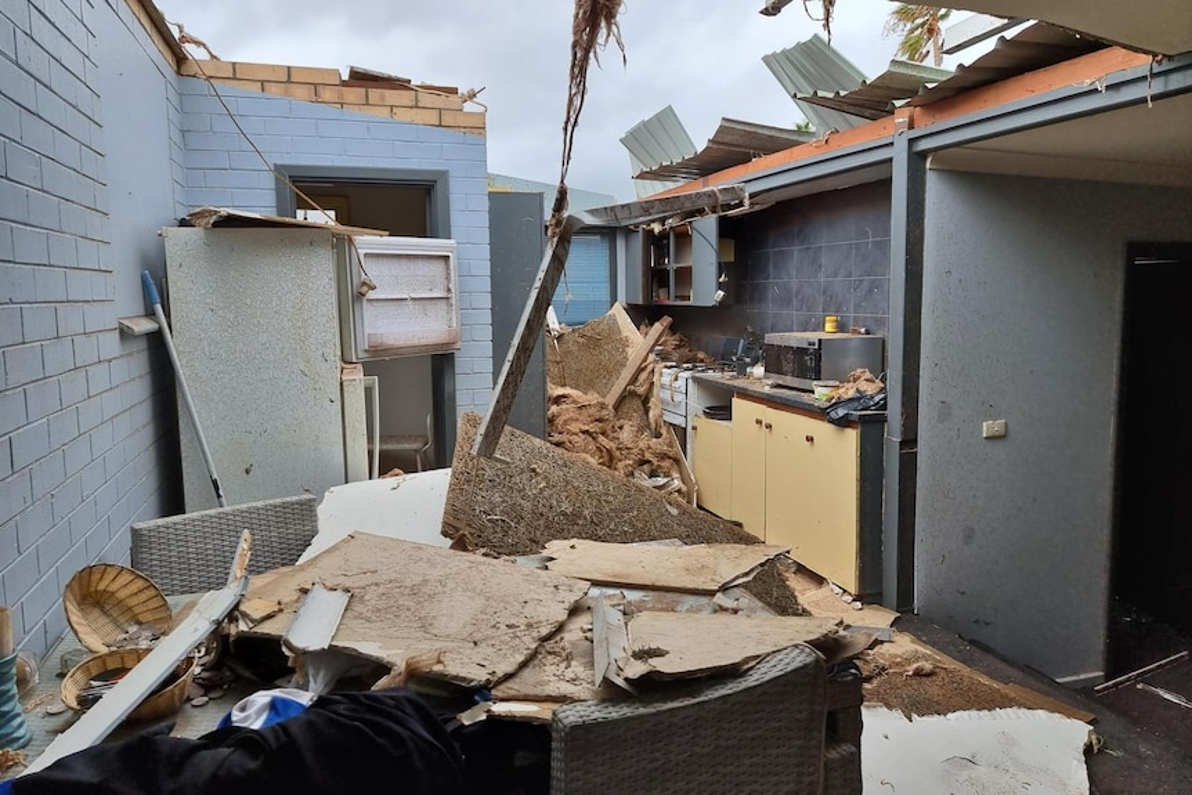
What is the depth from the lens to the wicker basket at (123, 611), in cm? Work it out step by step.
Edge pixels: (63, 608), (170, 608)
Actual size across the view ≈ 26.3 cm
Apparent size = 170 − 63 = 107 px
Focal length ≈ 790 px
Depth = focal length × actual size ÷ apparent size = 790 × 26.3 ÷ 107 = 194.2 cm
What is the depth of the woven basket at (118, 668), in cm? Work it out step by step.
Edge pixels: (66, 674), (188, 692)
Actual size across the view ≈ 25.6 cm
Apparent size = √((188 − 66)² + (692 − 674)²) = 123 px
Depth = focal length × actual size ÷ apparent size = 790 × 25.6 ÷ 123 = 164.4 cm
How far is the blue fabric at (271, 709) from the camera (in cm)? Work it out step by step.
Edge pixels: (216, 728), (313, 694)
Actual size across the view ≈ 19.5 cm
Apparent size = √((313 − 216)² + (728 − 694)²) = 103 px
Depth = focal length × actual size ÷ apparent size = 790 × 19.5 ÷ 103 = 149.6 cm
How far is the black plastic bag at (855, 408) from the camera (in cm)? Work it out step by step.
Edge pixels: (825, 418), (886, 398)
Actual size across the view ≈ 35.0 cm
Apparent size = √((886 − 825)² + (418 − 398)²) = 64 px
Depth = focal length × actual size ÷ apparent size = 790 × 35.0 ÷ 64 = 432.0 cm
